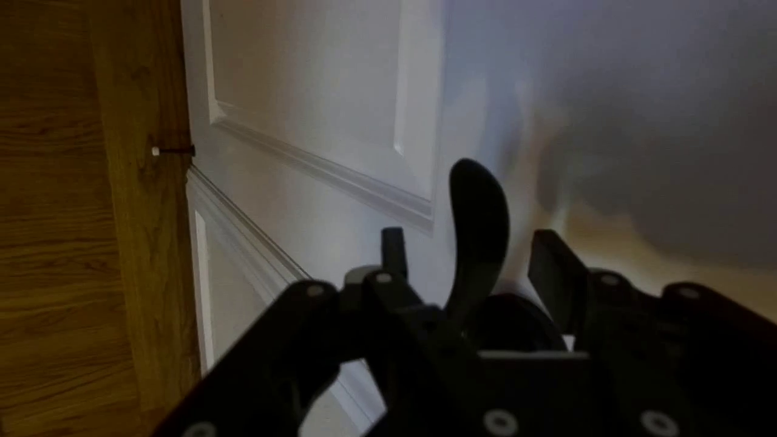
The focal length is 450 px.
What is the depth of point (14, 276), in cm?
94.4
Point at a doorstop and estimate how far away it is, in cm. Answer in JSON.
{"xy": [172, 151], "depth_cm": 106.2}
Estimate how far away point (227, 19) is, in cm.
68.2
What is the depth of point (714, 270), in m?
0.149
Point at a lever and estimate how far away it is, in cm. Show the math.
Pixel: (479, 224)
Edge pixels: (456, 244), (508, 246)
Apparent size = sqrt((508 - 456)^2 + (246 - 244)^2) = 52 px
Actual size: about 2.1 cm
Distance from the camera = focal length * actual size / apparent size = 450 * 2.1 / 52 = 18.2 cm
